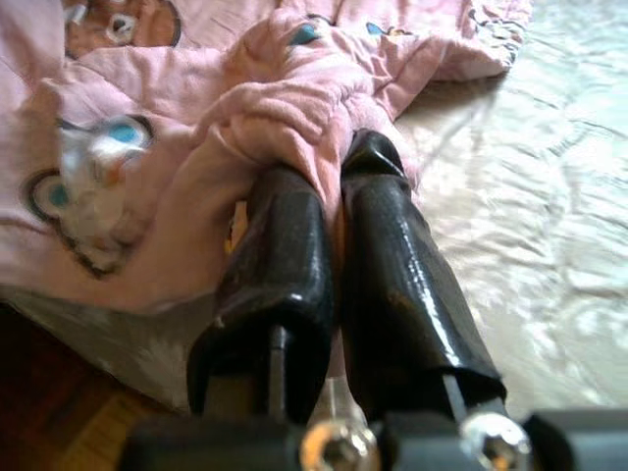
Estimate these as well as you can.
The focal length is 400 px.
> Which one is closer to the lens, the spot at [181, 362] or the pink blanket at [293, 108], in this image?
It looks like the pink blanket at [293, 108] is nearer.
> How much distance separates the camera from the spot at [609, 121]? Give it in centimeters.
Somewhere near 61.6 centimeters.
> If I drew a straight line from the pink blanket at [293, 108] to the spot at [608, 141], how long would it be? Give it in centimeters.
Roughly 68.7 centimeters.
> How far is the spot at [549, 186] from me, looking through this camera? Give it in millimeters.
I'd estimate 511 millimeters.
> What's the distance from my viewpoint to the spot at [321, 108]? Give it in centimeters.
Looks like 8.5 centimeters.
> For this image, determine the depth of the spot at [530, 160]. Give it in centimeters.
It's roughly 53.5 centimeters from the lens.
